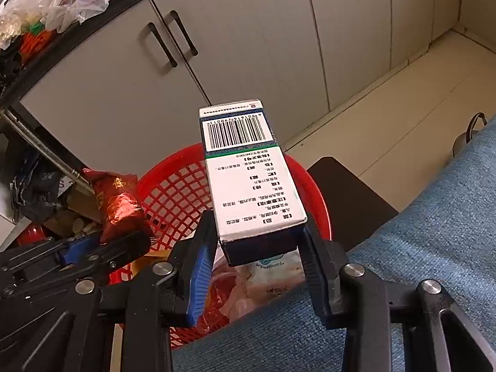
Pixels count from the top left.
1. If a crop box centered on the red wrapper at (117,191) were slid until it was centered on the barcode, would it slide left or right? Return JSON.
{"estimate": "right"}
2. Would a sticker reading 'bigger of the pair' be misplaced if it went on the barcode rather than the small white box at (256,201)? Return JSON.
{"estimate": "yes"}
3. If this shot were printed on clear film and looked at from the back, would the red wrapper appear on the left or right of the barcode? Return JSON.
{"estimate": "right"}
